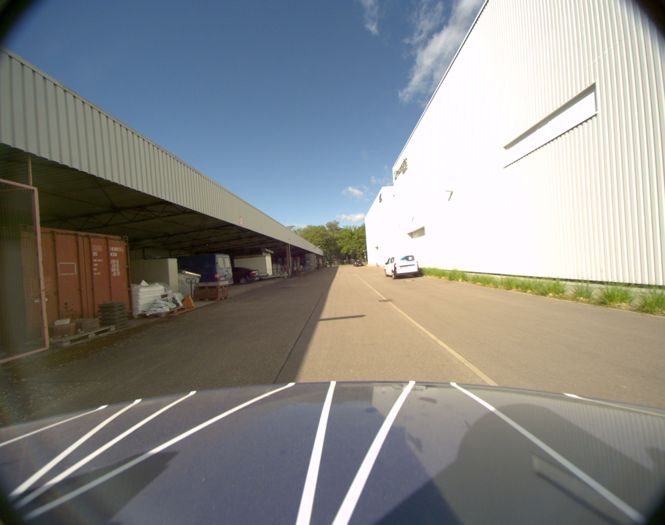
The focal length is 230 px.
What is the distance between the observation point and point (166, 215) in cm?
1474

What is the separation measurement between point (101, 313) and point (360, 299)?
845cm

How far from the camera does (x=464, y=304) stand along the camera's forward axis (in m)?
8.12

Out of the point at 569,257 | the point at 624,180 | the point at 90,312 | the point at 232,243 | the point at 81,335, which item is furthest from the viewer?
the point at 232,243

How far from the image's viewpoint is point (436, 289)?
11834 mm

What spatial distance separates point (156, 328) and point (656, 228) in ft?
45.9

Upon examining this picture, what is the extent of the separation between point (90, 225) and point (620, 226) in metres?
24.9

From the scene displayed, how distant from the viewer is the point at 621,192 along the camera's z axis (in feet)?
22.8

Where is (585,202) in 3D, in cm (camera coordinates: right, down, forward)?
(862, -214, 799)

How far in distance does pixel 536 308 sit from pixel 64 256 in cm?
1238

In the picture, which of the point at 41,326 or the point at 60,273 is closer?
the point at 41,326

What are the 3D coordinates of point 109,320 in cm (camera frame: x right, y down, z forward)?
(-561, 139, 586)

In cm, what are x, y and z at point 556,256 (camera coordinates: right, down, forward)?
(875, -33, 919)

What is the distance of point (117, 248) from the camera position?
698 centimetres

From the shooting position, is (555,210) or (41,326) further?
(555,210)

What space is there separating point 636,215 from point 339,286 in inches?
496

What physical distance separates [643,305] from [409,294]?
275 inches

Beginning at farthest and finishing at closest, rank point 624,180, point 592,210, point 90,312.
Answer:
1. point 592,210
2. point 624,180
3. point 90,312

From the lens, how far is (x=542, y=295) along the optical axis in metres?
7.04

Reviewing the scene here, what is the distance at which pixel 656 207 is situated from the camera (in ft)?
20.4

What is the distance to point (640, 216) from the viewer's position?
6.55 m

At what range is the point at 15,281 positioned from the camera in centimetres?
474
